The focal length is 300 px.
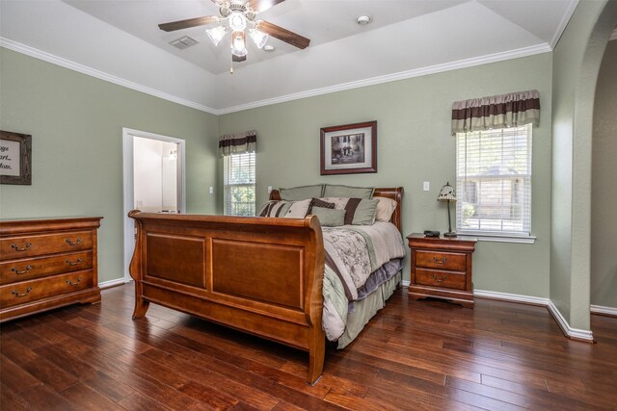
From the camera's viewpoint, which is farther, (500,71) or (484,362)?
(500,71)

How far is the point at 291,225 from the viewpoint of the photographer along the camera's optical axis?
5.78 feet

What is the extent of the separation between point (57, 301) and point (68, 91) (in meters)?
2.35

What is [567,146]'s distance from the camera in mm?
2529

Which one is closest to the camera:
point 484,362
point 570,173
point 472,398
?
point 472,398

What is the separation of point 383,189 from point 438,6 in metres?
1.99

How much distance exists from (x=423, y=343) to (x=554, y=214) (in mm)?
1928

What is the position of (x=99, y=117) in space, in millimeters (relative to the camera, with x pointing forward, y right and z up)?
(3770, -2621, 1101)

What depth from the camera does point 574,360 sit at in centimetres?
202

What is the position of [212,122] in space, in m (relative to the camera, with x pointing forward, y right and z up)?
(5.36, -1.71, 1.48)

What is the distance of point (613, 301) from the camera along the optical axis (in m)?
2.83

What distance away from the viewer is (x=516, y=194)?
3.29m

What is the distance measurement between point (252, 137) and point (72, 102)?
2314mm

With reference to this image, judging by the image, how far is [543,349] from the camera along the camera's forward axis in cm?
217

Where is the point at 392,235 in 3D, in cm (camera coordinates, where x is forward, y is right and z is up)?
(345, 97, -34)

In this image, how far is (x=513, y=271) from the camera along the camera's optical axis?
3.28m

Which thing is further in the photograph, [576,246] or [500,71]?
[500,71]

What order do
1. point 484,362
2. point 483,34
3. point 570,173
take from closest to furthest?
1. point 484,362
2. point 570,173
3. point 483,34

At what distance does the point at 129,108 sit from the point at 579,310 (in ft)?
17.4

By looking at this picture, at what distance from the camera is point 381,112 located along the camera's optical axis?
3975 millimetres

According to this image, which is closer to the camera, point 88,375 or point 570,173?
point 88,375

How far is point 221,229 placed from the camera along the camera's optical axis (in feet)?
7.19

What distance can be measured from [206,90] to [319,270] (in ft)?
13.5
